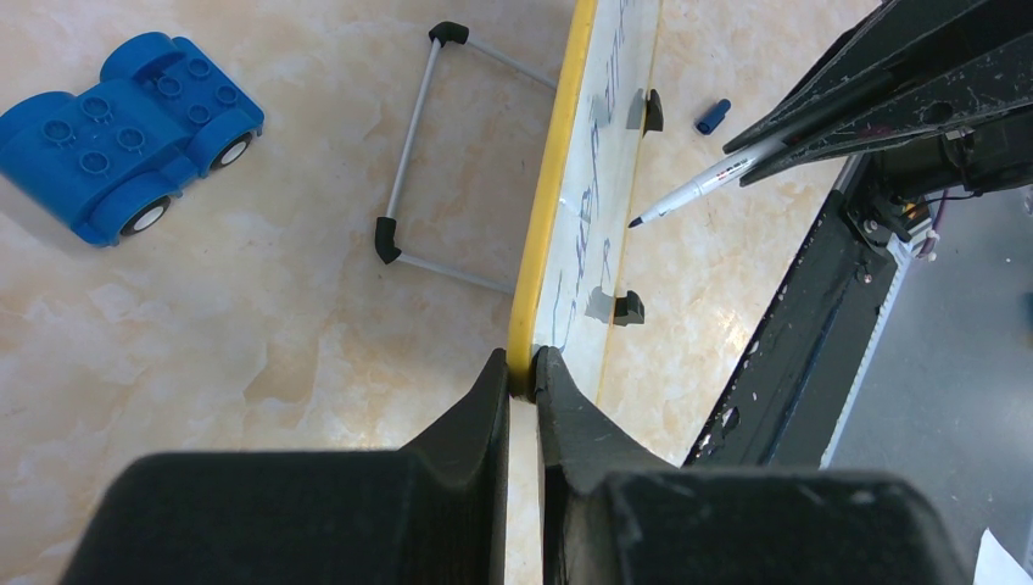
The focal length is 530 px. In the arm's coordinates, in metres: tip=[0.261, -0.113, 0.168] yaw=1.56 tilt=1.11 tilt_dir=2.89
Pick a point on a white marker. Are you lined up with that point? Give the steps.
White marker: at (730, 170)
Going straight down, the gripper lands at: (399, 376)
Error right in the image: about 0.115 m
Error up in the image: about 0.091 m
Image right, in the arm's axes = (cos(yaw), sin(yaw)) = (cos(1.56), sin(1.56)) = (0.011, 1.000)
Image up, in the arm's axes = (-sin(yaw), cos(yaw)) = (-1.000, 0.011)
Move = error right * image right + error up * image up = 0.115 * (0.011, 1.000) + 0.091 * (-1.000, 0.011) = (-0.090, 0.116) m
New position = tip + move = (0.261, -0.113) + (-0.090, 0.116) = (0.171, 0.003) m
Distance to move = sqrt((-0.090)^2 + 0.116^2) = 0.147 m
Lined up (within 0.02 m)? 0.147 >= 0.02, so no
